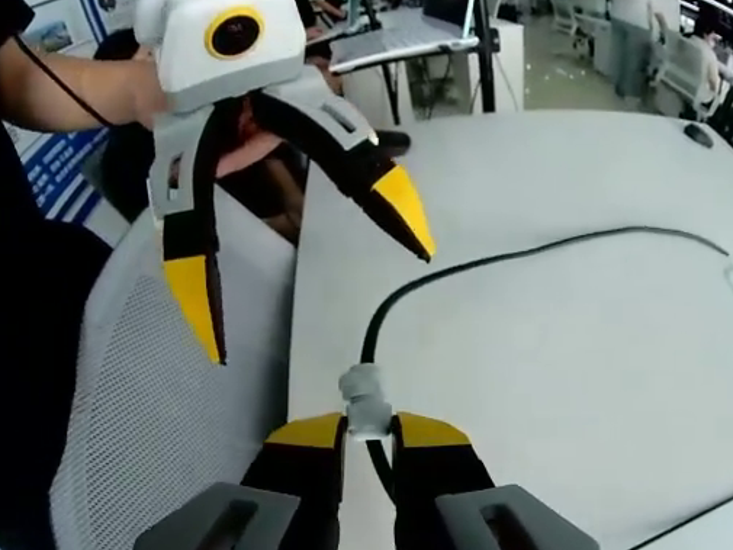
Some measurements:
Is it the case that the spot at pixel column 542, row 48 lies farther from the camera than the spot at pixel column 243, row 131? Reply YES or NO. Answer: YES
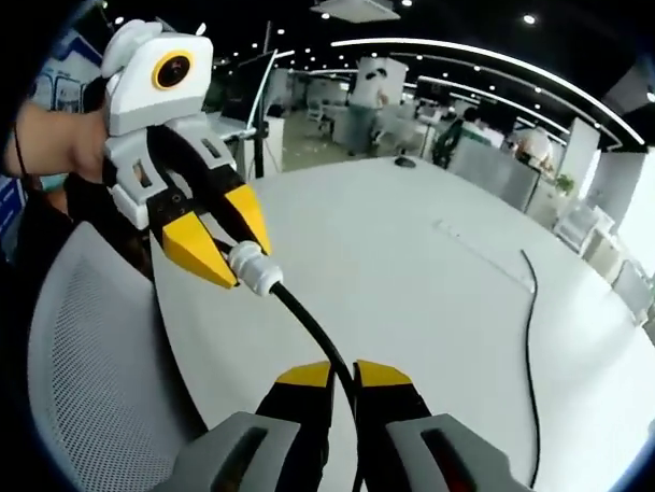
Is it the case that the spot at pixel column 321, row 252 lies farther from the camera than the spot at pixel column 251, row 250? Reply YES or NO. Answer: YES
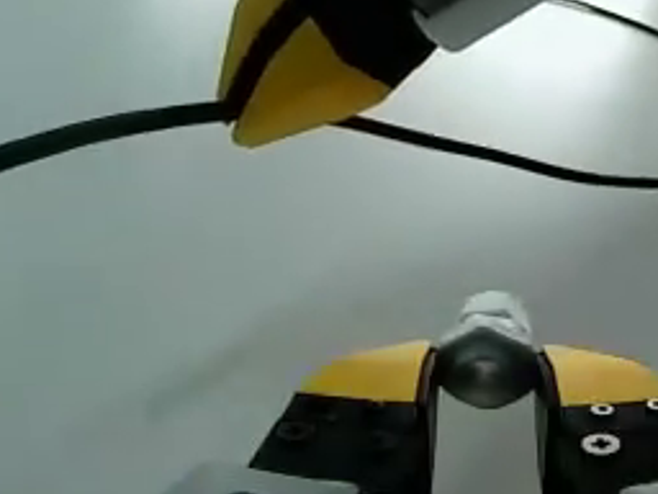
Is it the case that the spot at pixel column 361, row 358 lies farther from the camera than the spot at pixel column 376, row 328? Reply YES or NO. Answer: NO
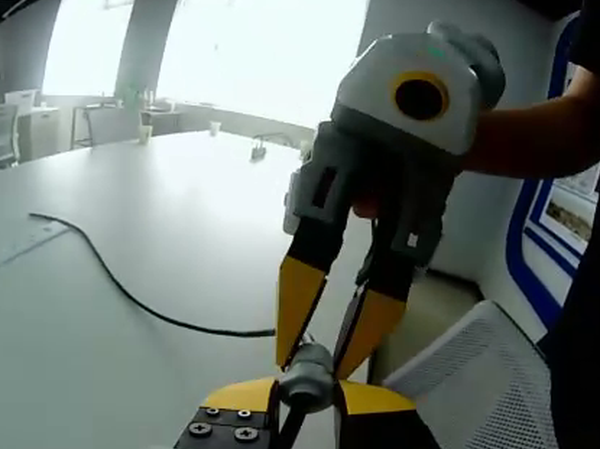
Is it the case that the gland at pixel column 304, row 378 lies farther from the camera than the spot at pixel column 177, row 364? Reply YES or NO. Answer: NO
